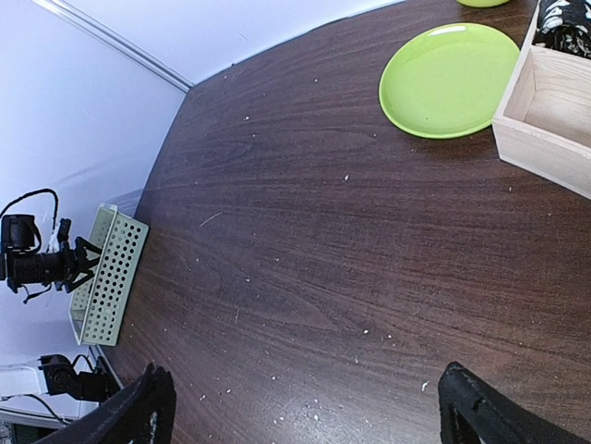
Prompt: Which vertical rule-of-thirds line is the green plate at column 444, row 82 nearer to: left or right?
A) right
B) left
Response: A) right

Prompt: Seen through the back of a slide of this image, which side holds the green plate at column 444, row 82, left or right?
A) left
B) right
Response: A) left

